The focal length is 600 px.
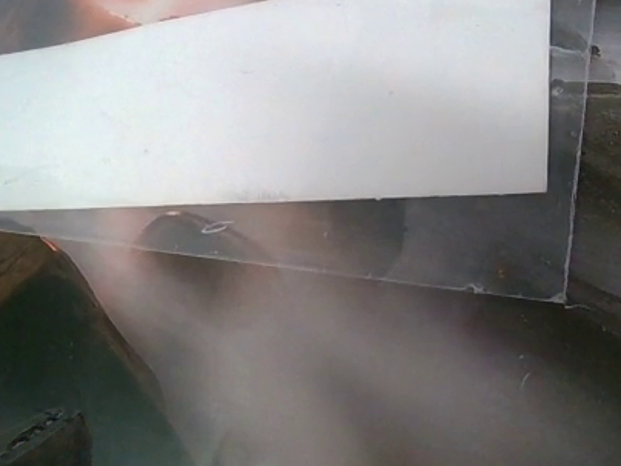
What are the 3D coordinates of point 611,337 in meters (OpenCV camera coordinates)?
(0.051, 0.018, 0.099)

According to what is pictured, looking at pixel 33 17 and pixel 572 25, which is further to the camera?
pixel 33 17

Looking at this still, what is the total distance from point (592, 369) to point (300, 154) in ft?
0.241

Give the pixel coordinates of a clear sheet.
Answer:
(566, 225)

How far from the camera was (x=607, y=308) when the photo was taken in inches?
3.92

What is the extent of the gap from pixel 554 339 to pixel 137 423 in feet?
0.322

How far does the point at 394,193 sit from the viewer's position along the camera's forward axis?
0.398ft

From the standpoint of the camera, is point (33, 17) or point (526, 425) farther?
point (33, 17)

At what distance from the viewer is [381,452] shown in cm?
11.5

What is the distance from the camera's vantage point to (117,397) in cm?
15.0

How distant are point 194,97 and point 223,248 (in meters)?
0.039

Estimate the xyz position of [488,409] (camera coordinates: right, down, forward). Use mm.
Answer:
(32, 32, 107)

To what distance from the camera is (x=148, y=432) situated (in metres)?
0.144

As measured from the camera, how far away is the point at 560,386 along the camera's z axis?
0.332ft

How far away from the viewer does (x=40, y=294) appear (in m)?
0.169

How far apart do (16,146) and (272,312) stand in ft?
0.338

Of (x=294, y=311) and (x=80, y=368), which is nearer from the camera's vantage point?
(x=294, y=311)

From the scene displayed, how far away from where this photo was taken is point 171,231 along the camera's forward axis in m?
0.149
